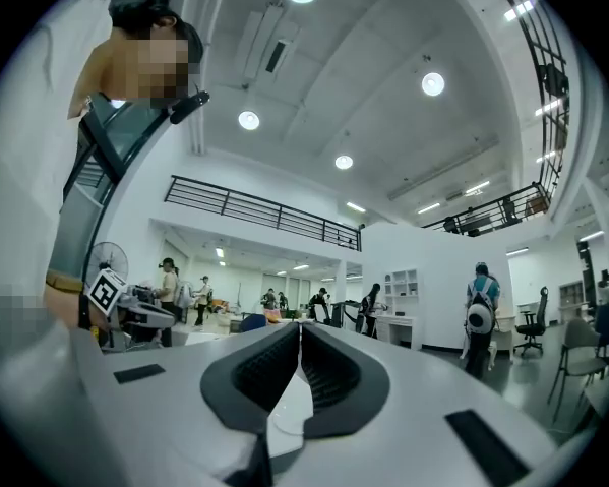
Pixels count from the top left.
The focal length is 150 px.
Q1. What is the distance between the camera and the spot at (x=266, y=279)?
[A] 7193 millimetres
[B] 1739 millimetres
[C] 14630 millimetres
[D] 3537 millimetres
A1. A

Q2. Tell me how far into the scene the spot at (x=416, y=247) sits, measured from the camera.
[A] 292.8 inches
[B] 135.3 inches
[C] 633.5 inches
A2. B

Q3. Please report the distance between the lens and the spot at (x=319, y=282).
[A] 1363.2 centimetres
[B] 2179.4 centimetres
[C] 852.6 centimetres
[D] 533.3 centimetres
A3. C

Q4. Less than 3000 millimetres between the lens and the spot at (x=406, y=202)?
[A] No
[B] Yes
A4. A

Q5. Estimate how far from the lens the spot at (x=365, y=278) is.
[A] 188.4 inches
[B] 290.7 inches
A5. A

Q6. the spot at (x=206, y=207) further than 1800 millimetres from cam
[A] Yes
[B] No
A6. A

